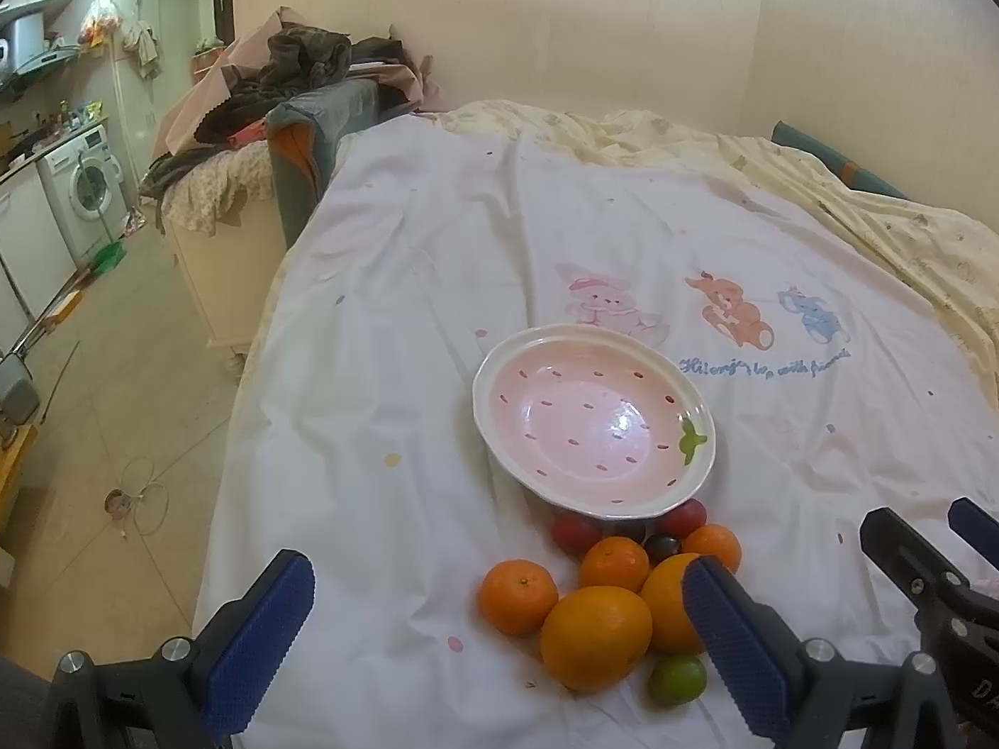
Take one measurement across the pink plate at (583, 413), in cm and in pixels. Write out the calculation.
True span ~ 19.7 cm
Opposite edges: (484, 361), (702, 481)
Apparent span = sqrt((702 - 484)**2 + (481 - 361)**2) = 249 px
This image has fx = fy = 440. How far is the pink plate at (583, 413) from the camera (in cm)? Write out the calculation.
Depth = focal length * true span / apparent span = 440 * 19.7 / 249 = 34.8 cm
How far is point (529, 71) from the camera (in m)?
1.199
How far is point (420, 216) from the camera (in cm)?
54.0
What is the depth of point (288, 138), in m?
0.404
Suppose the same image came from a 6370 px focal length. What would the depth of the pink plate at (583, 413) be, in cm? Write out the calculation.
Depth = focal length * true span / apparent span = 6370 * 19.7 / 249 = 504.0 cm
